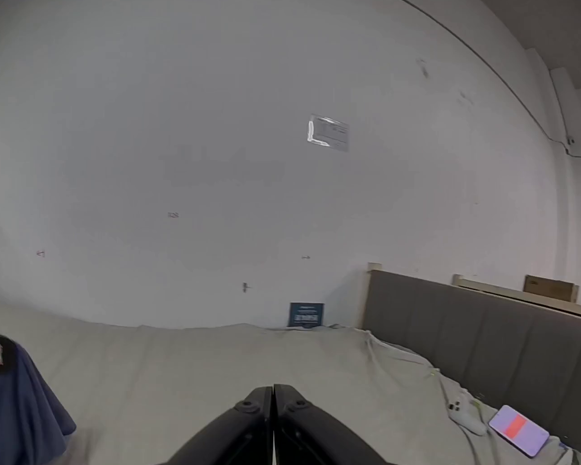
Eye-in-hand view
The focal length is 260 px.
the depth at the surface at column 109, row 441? 0.26 meters.
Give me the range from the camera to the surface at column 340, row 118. 1.27 meters.
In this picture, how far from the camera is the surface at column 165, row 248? 0.98 meters.
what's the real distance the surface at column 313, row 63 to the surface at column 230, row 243 1.06 meters.
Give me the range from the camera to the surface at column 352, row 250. 1.27 meters.
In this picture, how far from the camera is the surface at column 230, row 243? 1.07 meters.
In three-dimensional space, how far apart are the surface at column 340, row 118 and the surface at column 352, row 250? 0.69 meters.
